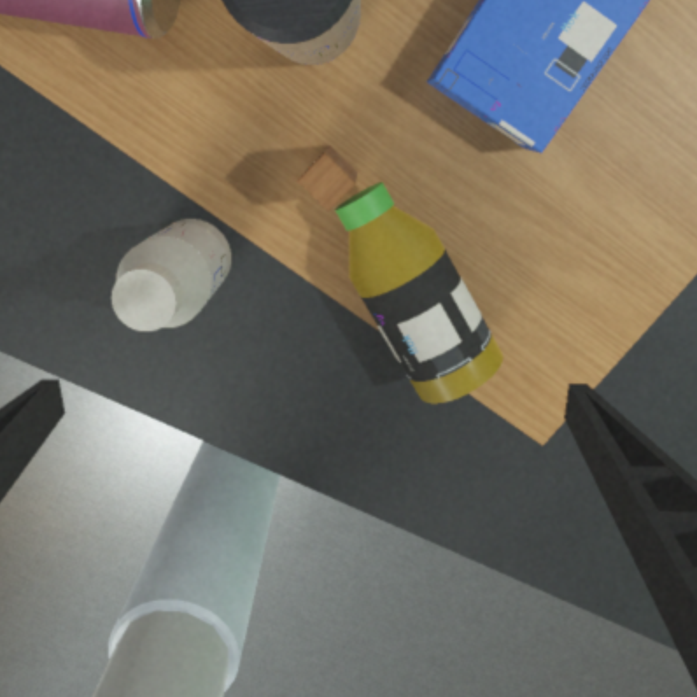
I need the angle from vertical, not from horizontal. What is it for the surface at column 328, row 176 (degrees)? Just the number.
89
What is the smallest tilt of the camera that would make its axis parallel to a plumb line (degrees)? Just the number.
20
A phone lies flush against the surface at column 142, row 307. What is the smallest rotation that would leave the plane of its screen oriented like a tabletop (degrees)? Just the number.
0
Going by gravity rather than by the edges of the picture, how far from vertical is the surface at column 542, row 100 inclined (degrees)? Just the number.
90
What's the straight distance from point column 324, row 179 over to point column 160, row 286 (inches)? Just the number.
4
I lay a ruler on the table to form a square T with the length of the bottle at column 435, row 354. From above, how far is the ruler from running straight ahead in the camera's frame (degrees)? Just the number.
60
